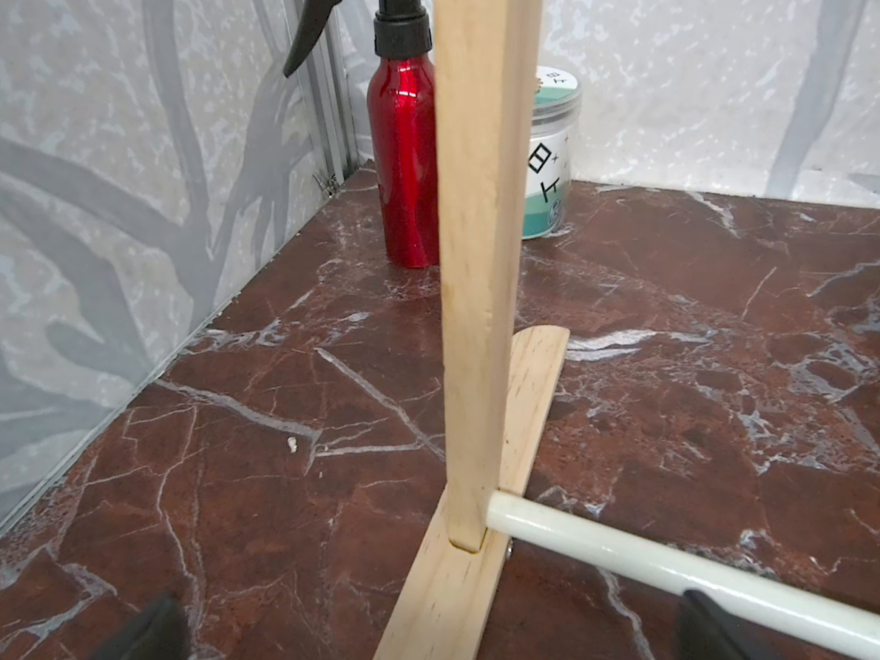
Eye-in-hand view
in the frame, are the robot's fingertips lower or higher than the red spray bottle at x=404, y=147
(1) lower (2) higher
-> 1
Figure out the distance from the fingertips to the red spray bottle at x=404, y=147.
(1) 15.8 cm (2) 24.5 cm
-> 2
